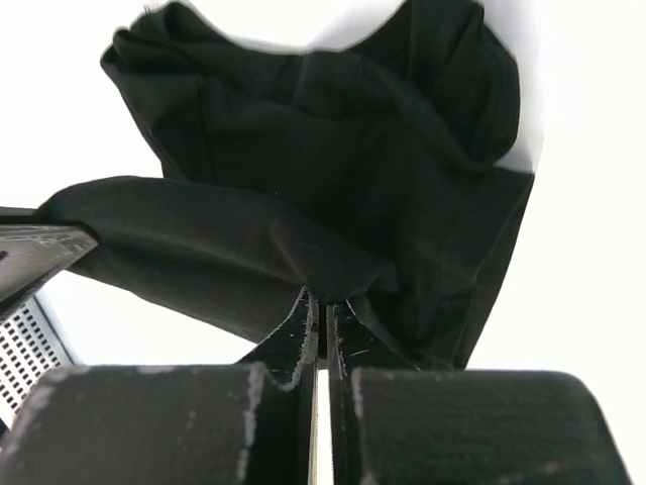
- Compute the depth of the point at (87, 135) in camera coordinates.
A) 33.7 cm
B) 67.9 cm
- A
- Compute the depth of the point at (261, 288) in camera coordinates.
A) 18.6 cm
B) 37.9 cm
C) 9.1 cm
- A
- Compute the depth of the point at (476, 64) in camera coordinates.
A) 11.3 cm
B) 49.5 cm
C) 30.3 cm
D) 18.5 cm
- D
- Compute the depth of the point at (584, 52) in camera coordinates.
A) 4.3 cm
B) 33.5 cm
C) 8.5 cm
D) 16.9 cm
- D
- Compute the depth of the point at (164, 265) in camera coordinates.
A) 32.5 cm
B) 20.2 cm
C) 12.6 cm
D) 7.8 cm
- B
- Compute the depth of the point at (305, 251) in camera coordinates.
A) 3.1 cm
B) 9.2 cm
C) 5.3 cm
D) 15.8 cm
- D
